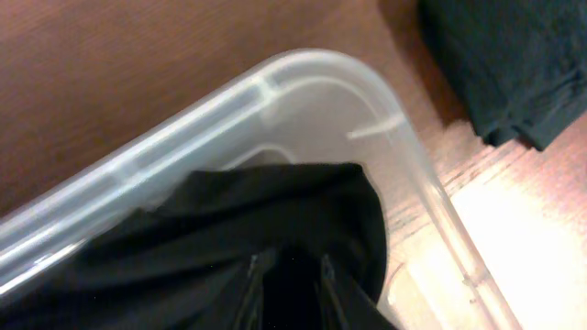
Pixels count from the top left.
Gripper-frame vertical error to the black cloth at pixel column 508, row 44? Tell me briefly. It's 5.8 cm up.
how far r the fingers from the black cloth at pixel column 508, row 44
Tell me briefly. Estimated at 22.5 cm.
